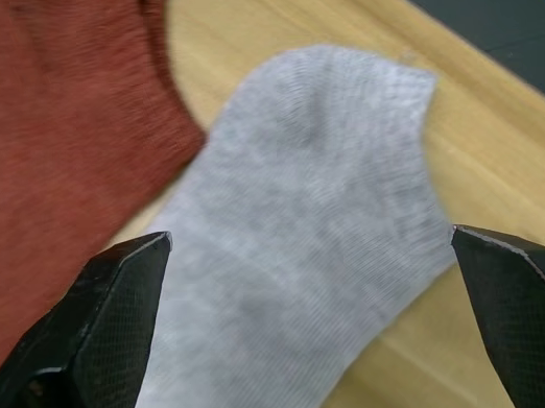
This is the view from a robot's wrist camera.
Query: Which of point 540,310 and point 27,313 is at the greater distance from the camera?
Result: point 27,313
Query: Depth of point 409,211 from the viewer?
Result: 0.161 meters
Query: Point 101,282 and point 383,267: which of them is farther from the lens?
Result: point 383,267
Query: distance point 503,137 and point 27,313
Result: 0.205 meters
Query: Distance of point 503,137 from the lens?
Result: 0.174 meters
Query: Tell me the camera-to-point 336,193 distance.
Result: 0.161 meters
